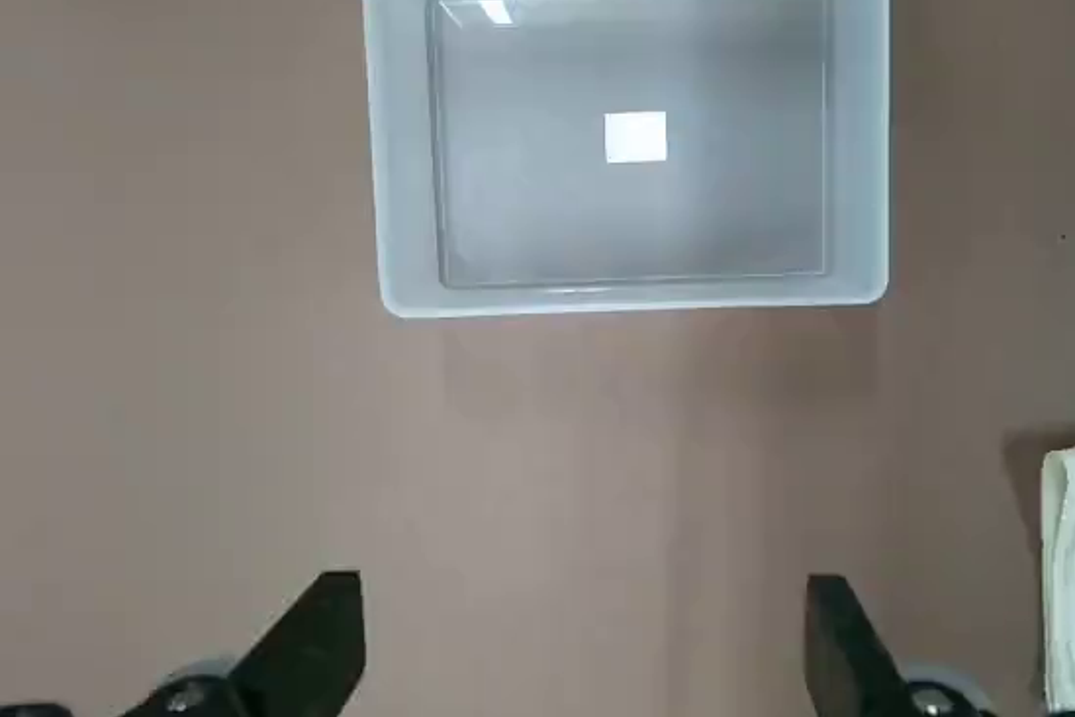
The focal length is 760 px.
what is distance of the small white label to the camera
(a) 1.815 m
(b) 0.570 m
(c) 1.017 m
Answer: b
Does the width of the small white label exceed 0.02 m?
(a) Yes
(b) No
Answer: a
